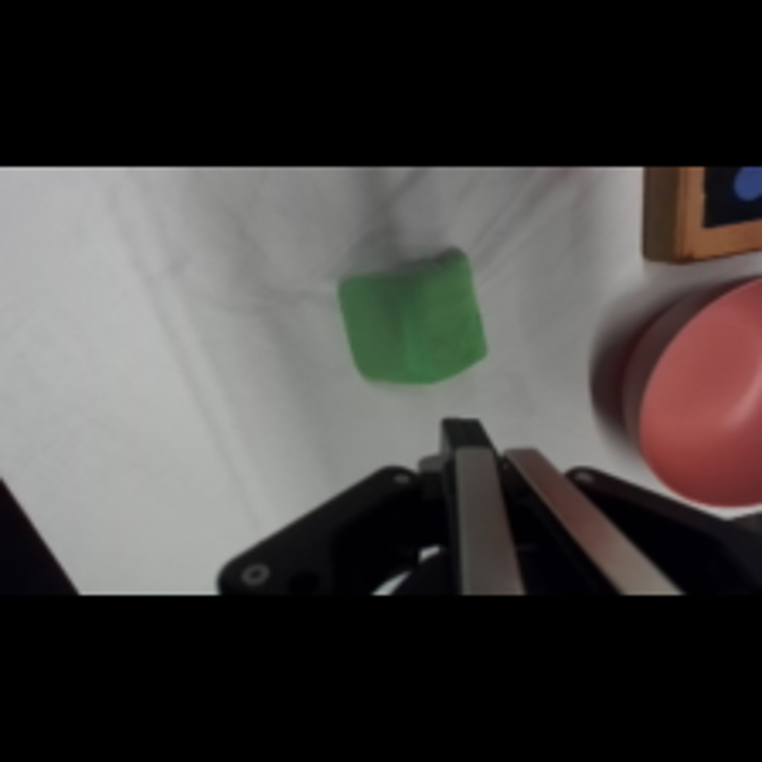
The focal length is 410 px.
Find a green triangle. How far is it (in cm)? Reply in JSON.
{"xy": [413, 318], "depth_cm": 27.4}
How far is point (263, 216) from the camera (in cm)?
29.2
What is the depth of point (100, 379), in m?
0.327
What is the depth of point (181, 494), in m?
0.366
